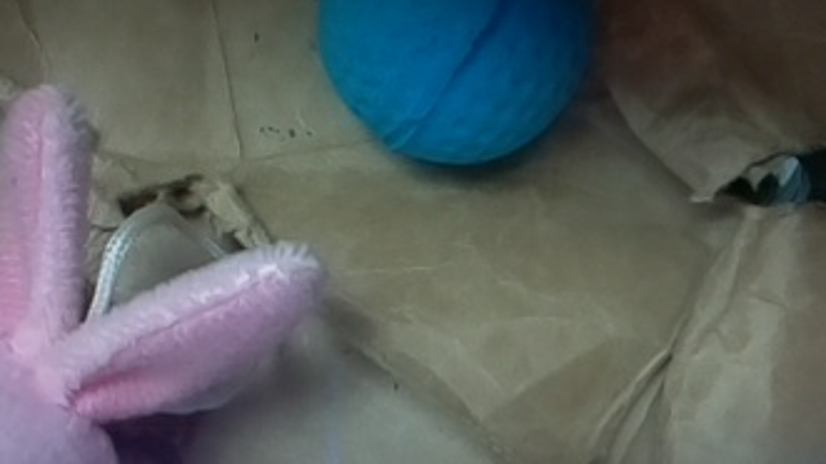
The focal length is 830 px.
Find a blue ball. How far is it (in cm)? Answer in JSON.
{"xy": [452, 21], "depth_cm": 10.9}
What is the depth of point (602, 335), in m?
0.123
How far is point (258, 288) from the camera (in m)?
0.087
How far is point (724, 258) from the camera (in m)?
0.127
